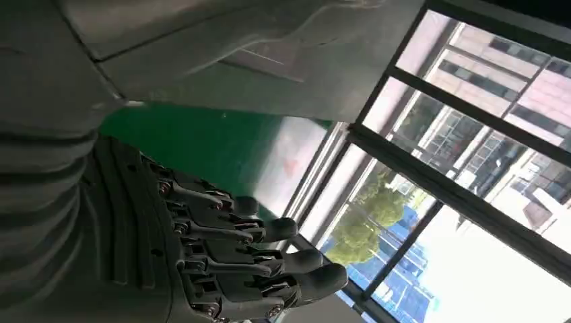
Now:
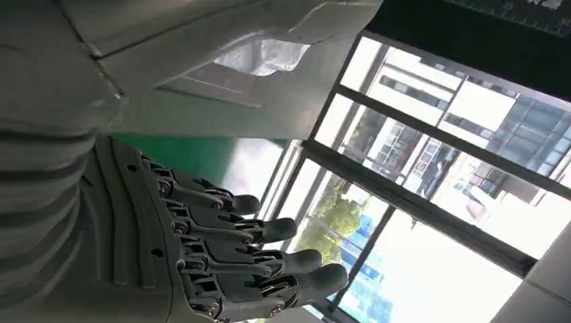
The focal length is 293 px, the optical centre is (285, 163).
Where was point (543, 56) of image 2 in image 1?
out of view
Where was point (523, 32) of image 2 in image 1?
out of view
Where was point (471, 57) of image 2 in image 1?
out of view
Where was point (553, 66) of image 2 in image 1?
out of view
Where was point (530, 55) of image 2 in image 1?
out of view
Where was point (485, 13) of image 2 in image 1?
out of view
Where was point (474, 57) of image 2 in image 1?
out of view
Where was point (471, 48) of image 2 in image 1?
out of view
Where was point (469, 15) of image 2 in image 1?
out of view
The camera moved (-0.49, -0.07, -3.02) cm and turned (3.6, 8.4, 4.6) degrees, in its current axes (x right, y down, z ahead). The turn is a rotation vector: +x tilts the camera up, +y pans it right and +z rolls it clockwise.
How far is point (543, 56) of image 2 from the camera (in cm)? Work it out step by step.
Match in image 1: out of view, so can't triangulate
Depth ≈ 27.7 cm
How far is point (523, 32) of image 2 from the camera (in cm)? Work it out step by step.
Match in image 1: out of view, so can't triangulate
Depth ≈ 28.0 cm
